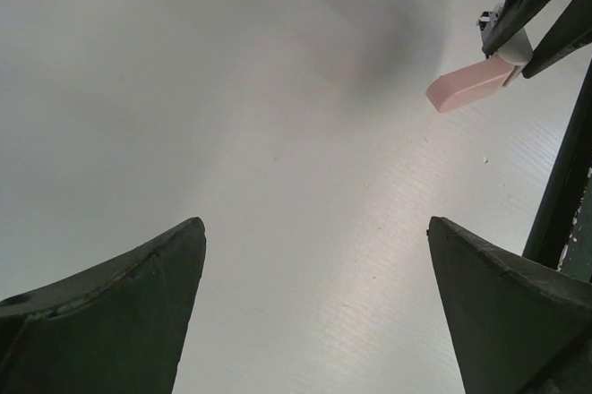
you're the gripper. is the small pink stapler less than 9 centimetres from your fingertips?
Answer: No.
